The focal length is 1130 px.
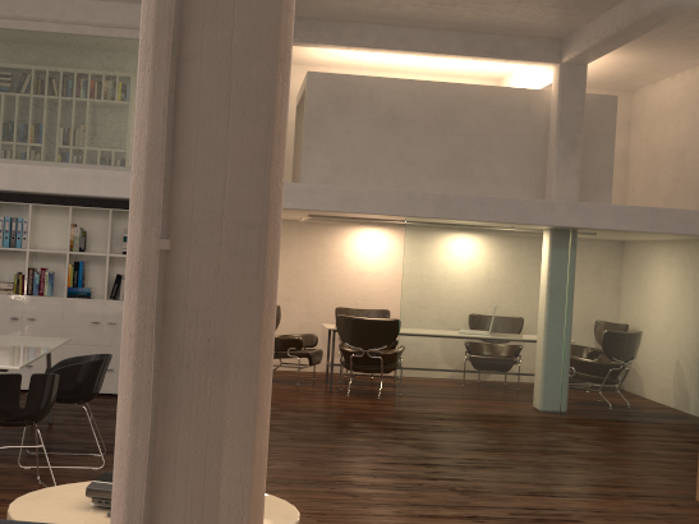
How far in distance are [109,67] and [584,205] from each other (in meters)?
6.79

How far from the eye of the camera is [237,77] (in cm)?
307

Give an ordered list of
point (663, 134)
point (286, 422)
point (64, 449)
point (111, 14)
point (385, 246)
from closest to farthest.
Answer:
point (64, 449) → point (286, 422) → point (111, 14) → point (663, 134) → point (385, 246)

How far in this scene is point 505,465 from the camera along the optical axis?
1167cm

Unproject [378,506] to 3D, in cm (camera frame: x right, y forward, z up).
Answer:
(24, 941, -203)

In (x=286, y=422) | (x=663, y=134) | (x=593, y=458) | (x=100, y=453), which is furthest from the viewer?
(x=663, y=134)

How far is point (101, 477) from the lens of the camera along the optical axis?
6.43m

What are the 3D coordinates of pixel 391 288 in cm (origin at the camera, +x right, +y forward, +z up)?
(75, 1995, -46)

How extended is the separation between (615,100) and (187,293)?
14.7m

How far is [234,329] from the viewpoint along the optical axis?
308 centimetres

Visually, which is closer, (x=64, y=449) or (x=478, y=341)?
(x=64, y=449)

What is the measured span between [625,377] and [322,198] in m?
4.95

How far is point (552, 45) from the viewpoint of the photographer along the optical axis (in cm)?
1615

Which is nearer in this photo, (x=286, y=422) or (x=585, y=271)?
(x=286, y=422)

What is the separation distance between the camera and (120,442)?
3076 millimetres

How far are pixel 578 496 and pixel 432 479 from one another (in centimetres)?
136

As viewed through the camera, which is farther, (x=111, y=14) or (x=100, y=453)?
(x=111, y=14)

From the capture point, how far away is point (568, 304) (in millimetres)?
15714

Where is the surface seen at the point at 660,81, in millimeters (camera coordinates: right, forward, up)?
(5239, 19042, 3050)

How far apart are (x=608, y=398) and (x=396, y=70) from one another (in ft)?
23.3

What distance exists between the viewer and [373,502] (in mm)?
9543

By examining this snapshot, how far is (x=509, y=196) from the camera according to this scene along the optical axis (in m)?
16.7

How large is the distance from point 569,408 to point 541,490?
17.6 ft
